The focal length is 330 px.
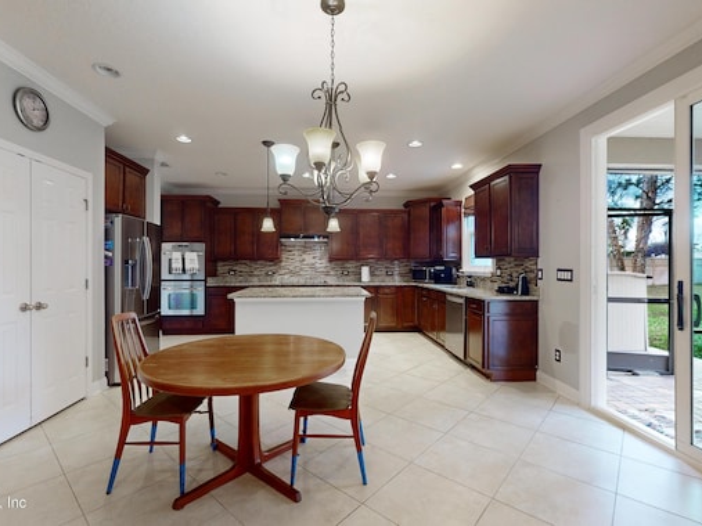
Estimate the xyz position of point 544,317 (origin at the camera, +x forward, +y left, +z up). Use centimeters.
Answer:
(360, -201, -57)

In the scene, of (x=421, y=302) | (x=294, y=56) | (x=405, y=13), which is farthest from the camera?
(x=421, y=302)

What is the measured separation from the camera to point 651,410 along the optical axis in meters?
3.03

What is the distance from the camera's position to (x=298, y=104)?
2.98m

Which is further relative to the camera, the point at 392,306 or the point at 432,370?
the point at 392,306

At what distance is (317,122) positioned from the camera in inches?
131

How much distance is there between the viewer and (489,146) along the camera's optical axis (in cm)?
422

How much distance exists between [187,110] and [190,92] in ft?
1.24

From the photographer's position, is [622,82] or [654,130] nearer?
[622,82]

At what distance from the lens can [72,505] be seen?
1663 mm

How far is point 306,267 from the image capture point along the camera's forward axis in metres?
6.61

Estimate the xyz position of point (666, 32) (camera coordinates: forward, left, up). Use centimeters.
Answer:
(220, -197, 145)

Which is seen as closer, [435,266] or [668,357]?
[668,357]

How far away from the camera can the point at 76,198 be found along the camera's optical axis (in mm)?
2868

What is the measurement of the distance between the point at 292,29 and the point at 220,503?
2717 mm

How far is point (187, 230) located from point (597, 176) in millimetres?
5747

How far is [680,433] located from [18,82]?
5.19 metres

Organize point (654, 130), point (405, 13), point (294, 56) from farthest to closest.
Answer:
point (654, 130) → point (294, 56) → point (405, 13)

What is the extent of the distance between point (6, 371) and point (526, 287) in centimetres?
476

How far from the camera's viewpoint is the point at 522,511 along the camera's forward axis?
174 centimetres

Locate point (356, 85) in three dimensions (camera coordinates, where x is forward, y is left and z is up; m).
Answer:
(2.68, -0.04, 1.43)

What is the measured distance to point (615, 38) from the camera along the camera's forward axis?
2.22 meters

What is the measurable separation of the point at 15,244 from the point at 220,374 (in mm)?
2030
